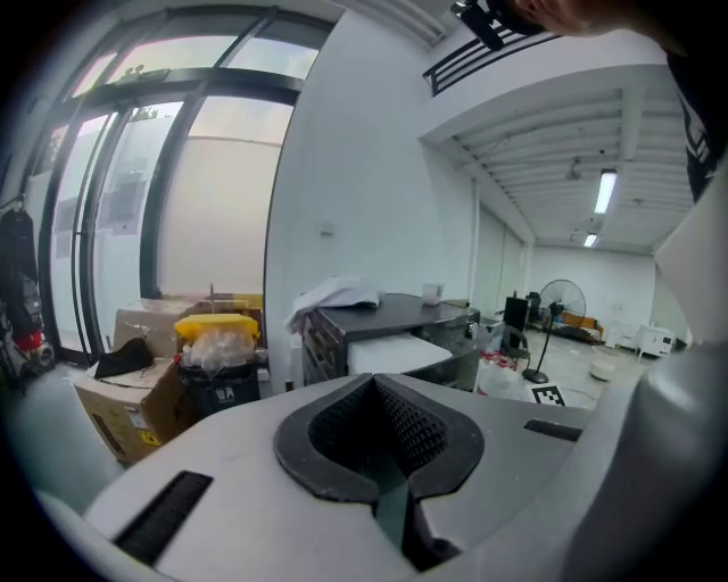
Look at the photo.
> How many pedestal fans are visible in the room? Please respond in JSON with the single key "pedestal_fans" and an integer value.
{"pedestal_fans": 1}
> Tell me which of the point at 233,392 and the point at 371,205 is more distant from the lens.
The point at 371,205
> Tell me how far it is between the machine at 382,317 and the point at 339,243. In mm, please.
Approximately 863 mm
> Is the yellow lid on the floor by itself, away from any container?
No, the yellow lid is on top of a dark bin.
> I'd like the distance from the camera to the machine at 382,317. In mm, please.
Approximately 446 mm
> How far does the point at 342,265 lie from the point of view of this shot? In mm, please.
Approximately 1211 mm
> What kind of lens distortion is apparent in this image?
Strong fisheye distortion with dark corners.
